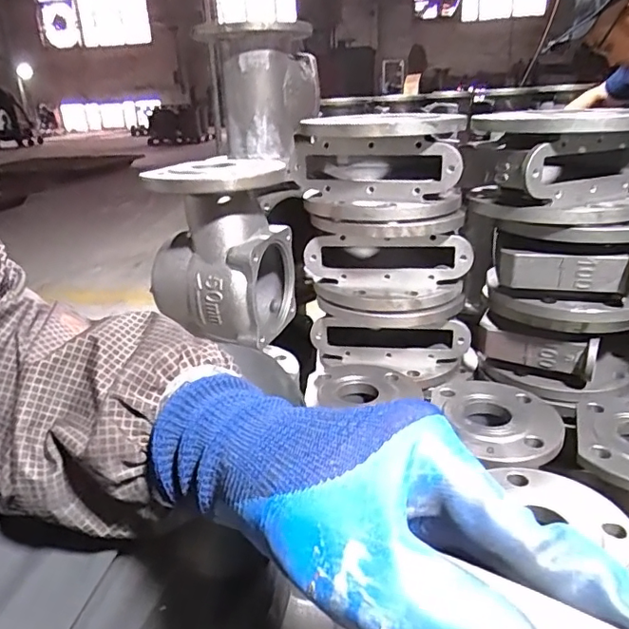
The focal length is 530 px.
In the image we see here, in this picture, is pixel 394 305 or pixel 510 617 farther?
pixel 394 305

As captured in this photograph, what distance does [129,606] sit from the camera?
0.277 meters

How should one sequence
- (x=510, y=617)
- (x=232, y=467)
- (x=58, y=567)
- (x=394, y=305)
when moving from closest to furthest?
(x=510, y=617) → (x=232, y=467) → (x=58, y=567) → (x=394, y=305)

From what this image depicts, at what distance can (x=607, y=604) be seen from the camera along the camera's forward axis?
148mm

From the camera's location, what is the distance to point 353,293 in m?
0.708

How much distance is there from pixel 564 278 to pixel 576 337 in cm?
8.4

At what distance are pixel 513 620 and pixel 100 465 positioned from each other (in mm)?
161

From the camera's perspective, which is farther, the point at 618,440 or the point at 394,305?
the point at 394,305

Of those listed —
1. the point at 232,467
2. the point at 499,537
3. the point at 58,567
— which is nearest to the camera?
the point at 499,537

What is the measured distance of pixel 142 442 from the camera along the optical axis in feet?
0.734

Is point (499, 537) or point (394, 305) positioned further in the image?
point (394, 305)

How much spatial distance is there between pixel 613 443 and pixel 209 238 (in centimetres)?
47.7

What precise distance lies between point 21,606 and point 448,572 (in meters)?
0.221

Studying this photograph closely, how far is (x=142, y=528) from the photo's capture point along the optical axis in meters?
0.253

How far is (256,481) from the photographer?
0.181 m

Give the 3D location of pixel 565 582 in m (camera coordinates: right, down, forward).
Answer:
(0.073, 0.078, 0.154)

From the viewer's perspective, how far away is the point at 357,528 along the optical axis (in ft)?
0.506

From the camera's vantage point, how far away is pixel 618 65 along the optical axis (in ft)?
4.457

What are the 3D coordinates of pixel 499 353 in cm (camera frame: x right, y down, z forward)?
(25.5, 5.5, 73.5)

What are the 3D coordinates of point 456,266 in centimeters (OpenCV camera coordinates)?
(19.0, -6.4, 71.2)

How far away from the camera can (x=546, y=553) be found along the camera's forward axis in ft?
0.518

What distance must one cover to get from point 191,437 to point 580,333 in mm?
591

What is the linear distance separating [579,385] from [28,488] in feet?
2.155
